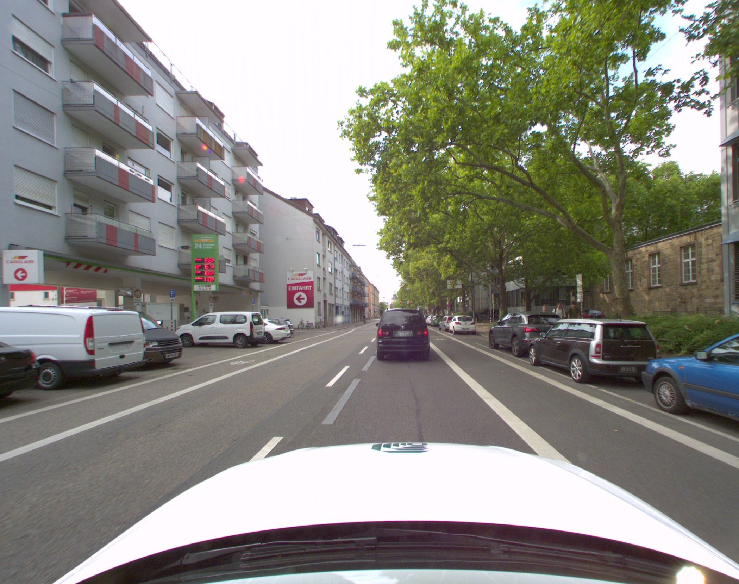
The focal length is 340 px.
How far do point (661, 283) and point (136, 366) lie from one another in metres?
38.2

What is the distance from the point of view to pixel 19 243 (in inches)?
556

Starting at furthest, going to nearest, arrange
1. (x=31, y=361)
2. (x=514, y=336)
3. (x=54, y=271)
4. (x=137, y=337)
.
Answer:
1. (x=54, y=271)
2. (x=514, y=336)
3. (x=137, y=337)
4. (x=31, y=361)

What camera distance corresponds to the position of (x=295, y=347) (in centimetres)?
1750

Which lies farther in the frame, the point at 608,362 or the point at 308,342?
the point at 308,342

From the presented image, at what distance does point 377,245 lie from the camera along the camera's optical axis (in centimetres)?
3273

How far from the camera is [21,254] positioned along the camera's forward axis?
13519 mm

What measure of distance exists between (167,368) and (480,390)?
9.97 meters

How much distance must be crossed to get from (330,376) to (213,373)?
3.79m

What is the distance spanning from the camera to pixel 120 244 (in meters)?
17.0

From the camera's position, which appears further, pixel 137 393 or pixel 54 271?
pixel 54 271

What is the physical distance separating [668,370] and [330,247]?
46382mm

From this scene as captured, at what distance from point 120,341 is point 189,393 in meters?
3.21

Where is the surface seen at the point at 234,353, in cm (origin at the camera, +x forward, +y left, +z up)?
(1542, 589, -273)

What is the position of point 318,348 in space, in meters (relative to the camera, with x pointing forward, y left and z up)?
(16.23, 2.38, -2.65)

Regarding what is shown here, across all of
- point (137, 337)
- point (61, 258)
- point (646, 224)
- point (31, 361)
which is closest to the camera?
point (31, 361)

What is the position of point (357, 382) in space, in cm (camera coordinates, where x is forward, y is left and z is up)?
(761, 24, -201)

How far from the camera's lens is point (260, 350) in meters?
16.2

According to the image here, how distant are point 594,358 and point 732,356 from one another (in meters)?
2.77

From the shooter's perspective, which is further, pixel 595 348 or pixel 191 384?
pixel 191 384

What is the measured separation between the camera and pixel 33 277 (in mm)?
13436

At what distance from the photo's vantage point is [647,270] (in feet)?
100

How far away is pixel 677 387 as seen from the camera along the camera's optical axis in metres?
4.76
